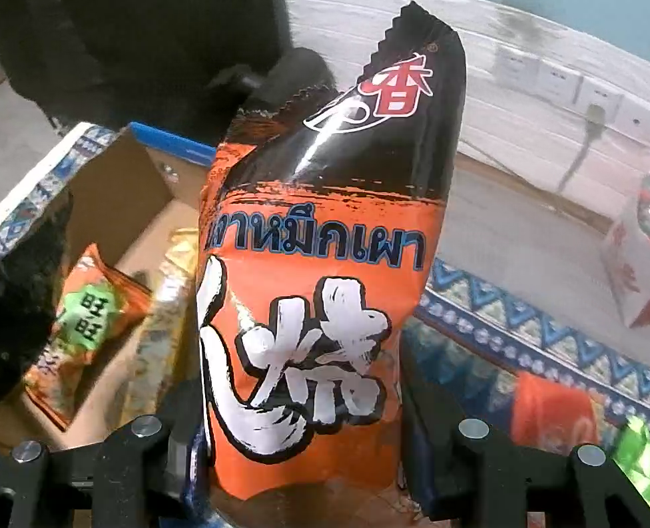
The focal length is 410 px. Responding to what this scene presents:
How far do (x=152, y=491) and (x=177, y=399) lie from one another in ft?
0.09

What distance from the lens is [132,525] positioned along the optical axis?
0.163 feet

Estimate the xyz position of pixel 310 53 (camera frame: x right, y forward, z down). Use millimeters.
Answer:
(-31, 877, -492)

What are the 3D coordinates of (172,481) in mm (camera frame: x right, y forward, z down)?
(-28, 66, 41)

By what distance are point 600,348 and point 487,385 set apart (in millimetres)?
106

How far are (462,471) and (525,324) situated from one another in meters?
0.27

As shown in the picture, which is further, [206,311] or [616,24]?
[616,24]

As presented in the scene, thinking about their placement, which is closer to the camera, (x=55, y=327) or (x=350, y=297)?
(x=350, y=297)

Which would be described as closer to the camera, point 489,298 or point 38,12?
point 489,298

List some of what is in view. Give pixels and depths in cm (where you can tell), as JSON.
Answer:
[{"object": "red packet", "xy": [555, 410], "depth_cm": 24.6}, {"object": "green packet", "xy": [648, 463]}, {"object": "box", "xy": [115, 190], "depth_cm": 35.2}]

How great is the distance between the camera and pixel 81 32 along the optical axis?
20.08 inches

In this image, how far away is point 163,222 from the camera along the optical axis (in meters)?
0.40

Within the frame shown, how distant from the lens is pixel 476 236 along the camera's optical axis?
819 millimetres

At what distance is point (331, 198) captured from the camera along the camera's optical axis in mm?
84

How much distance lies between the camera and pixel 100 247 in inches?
14.17

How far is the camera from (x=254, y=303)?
8.3cm

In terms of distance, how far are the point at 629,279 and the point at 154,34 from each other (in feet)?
3.17

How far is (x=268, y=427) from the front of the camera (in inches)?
3.03
